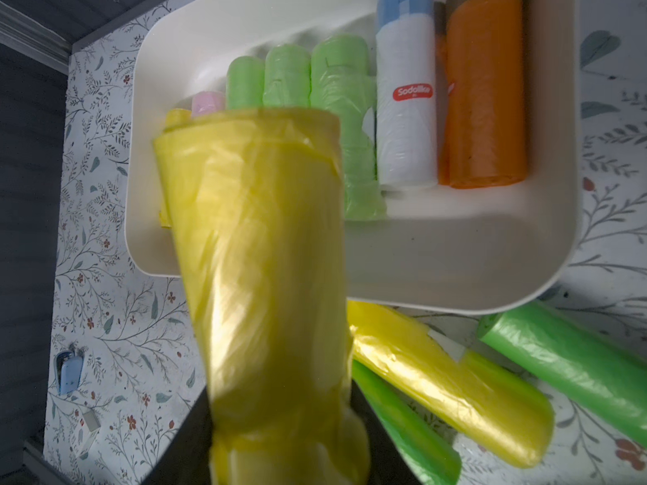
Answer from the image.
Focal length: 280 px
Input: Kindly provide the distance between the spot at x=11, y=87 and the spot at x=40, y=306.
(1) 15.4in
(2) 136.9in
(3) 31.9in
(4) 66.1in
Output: 1
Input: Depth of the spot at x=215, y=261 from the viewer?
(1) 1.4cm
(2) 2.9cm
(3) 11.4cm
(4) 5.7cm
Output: 4
